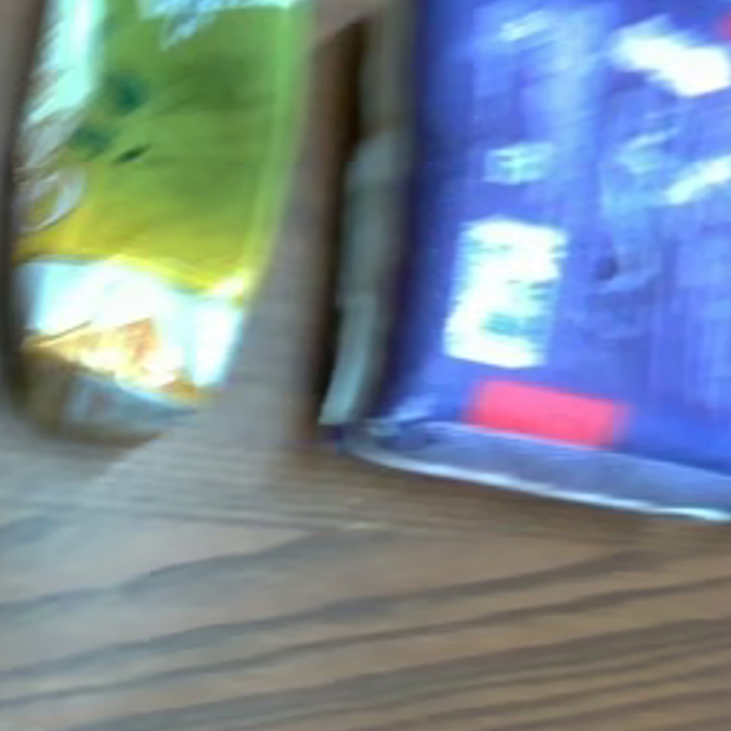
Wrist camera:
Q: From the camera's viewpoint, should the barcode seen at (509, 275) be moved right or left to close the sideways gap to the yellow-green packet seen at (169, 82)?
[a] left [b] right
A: a
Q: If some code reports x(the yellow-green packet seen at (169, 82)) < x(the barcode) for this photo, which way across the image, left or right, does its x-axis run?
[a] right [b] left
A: a
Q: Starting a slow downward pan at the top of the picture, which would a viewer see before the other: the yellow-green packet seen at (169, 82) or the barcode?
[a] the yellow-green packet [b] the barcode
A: a
